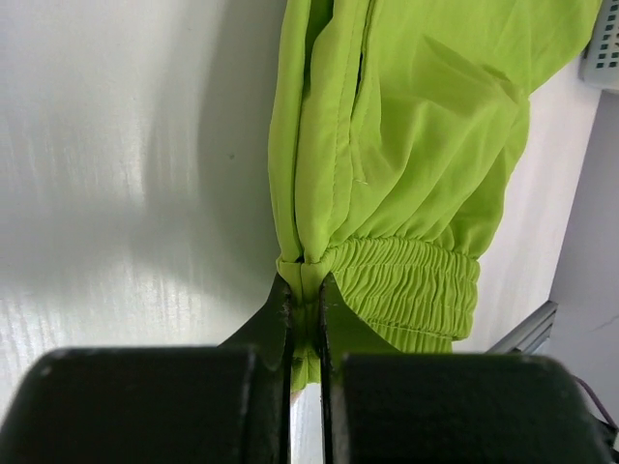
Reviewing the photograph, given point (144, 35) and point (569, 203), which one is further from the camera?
point (569, 203)

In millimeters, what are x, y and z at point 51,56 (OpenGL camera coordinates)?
(-81, 54, -121)

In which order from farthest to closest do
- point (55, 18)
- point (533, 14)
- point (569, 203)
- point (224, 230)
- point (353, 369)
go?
point (569, 203), point (533, 14), point (224, 230), point (55, 18), point (353, 369)

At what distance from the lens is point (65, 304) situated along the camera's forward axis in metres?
0.142

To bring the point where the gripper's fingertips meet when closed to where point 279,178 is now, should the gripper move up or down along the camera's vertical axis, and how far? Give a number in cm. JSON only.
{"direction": "up", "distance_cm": 3.6}

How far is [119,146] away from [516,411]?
0.148 m

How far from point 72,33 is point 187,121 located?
4.6 cm

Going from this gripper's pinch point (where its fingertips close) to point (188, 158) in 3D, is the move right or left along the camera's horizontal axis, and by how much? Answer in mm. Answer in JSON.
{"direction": "left", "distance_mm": 49}

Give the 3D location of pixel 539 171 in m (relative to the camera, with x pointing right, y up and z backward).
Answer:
(0.290, 0.070, -0.471)

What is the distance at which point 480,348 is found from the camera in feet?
1.594

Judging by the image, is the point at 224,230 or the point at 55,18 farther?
the point at 224,230

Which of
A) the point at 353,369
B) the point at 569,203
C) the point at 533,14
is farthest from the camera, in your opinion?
the point at 569,203

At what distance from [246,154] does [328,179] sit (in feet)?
0.189

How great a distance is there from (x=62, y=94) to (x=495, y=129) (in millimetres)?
219

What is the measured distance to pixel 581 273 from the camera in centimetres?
69.2

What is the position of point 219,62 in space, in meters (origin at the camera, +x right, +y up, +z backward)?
(-0.037, 0.069, -0.159)

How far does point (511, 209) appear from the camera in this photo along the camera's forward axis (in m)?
0.435

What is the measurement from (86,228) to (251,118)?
0.084 meters

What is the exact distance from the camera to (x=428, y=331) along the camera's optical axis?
235mm

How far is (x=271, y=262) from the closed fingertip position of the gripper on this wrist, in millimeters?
60

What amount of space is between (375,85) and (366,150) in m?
0.030

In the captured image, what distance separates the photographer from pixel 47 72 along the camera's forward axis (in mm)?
122

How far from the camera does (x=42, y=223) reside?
131 millimetres

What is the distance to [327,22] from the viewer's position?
0.450 ft

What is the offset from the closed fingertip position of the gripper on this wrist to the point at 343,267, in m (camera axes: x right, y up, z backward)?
(0.019, -0.001, -0.033)

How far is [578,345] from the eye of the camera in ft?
2.354

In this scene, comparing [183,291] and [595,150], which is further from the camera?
[595,150]
